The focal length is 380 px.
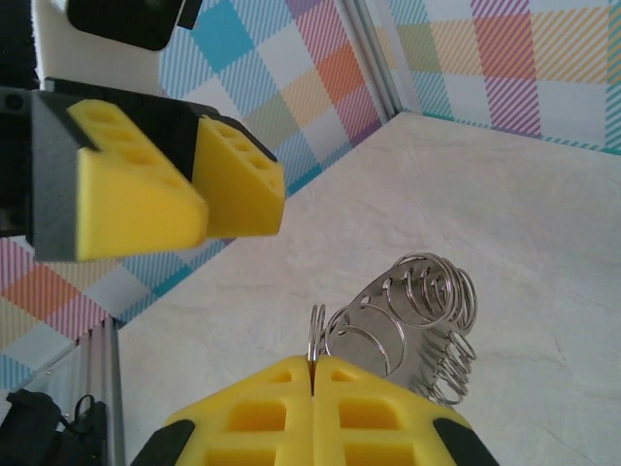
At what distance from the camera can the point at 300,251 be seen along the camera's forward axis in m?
0.611

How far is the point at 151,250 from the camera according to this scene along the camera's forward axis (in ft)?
0.381

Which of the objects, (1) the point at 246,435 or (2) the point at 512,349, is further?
(2) the point at 512,349

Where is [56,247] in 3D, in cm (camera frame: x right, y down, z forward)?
(-8.1, 0.4, 12.3)

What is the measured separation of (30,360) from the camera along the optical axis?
28.17 inches

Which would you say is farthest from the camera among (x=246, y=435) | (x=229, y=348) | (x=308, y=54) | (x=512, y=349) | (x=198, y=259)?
(x=198, y=259)

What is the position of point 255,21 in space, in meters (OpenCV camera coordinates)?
(-0.087, -0.369, 0.658)

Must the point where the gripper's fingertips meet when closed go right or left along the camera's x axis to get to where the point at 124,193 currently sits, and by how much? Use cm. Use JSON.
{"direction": "left", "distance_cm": 5.4}

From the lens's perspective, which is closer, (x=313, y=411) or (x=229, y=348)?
(x=313, y=411)

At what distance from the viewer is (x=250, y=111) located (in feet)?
2.347

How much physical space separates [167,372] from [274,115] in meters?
0.490

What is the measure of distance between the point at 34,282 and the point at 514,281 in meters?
0.747

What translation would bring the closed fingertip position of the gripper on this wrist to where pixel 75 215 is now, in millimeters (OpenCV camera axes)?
(-70, -41, 20)

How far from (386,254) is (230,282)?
27.3 centimetres

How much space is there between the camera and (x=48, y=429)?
1.406ft

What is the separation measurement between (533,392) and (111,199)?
0.362 meters

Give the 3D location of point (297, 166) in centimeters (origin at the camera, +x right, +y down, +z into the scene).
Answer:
(-1.8, -14.3, 80.5)

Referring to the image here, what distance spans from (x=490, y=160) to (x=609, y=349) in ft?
1.034

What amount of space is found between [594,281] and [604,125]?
228 millimetres

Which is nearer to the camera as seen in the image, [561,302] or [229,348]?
[561,302]

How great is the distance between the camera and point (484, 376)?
1.156 feet

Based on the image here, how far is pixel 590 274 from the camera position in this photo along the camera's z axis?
14.69 inches

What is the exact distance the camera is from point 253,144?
0.176m

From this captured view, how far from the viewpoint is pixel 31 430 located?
415 mm

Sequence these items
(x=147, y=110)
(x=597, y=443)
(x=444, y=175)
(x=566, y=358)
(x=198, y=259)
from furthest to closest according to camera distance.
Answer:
(x=198, y=259) → (x=444, y=175) → (x=566, y=358) → (x=597, y=443) → (x=147, y=110)

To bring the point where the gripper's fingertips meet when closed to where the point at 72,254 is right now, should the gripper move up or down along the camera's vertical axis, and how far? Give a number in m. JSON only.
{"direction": "up", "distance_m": 0.029}

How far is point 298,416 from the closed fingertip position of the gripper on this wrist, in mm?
28
